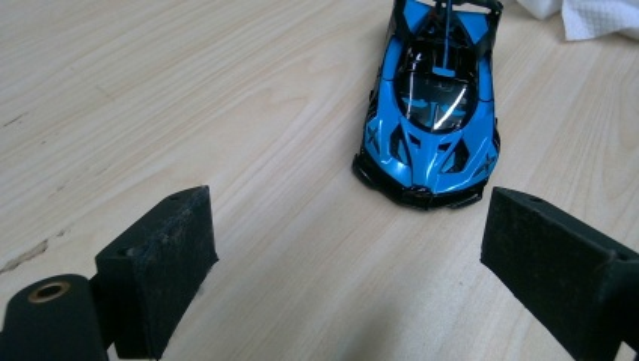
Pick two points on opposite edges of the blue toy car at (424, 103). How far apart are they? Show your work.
True size: about 6.5 cm
Endpoints: (370, 103), (494, 104)
Size in pixels = sqrt((494 - 370)^2 + (104 - 103)^2) = 124 px
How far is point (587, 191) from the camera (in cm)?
17.5
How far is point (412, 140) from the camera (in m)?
0.160
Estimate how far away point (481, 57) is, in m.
0.187
